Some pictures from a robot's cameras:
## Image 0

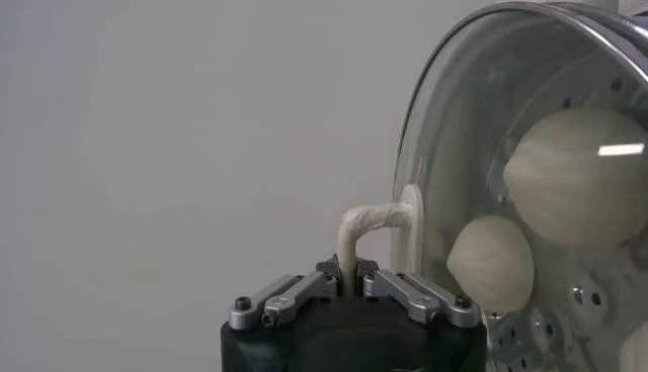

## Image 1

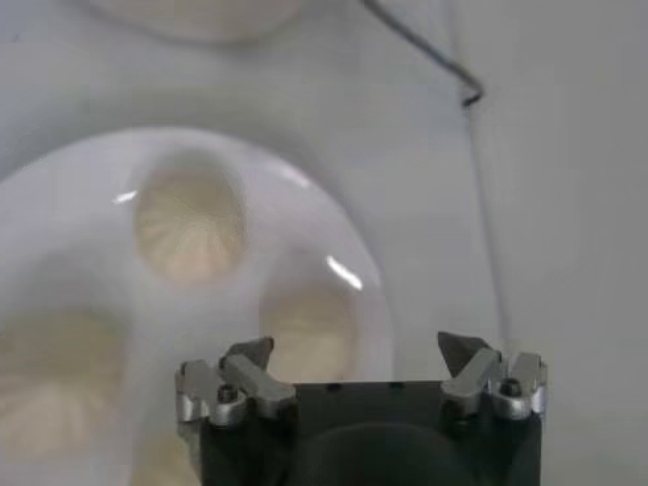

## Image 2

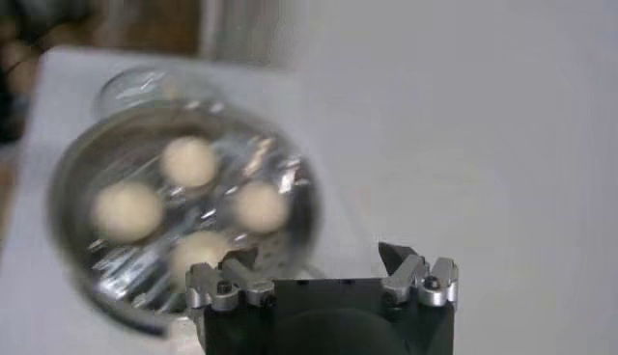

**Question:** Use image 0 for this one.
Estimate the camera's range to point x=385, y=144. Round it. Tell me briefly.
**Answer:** Estimated at 49 cm.

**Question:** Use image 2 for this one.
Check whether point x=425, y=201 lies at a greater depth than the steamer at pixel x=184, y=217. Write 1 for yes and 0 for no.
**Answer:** 1

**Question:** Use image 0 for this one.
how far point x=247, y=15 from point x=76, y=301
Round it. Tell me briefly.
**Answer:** 47 cm or so.

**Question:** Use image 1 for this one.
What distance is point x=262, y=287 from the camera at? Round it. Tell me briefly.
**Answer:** 36 cm, roughly.

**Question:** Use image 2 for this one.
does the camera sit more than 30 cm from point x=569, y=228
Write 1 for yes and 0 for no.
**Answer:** 1

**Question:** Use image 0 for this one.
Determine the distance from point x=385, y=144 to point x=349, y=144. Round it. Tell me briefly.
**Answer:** roughly 5 cm

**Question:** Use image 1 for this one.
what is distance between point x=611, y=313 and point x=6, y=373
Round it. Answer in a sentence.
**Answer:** It comes to 45 cm.

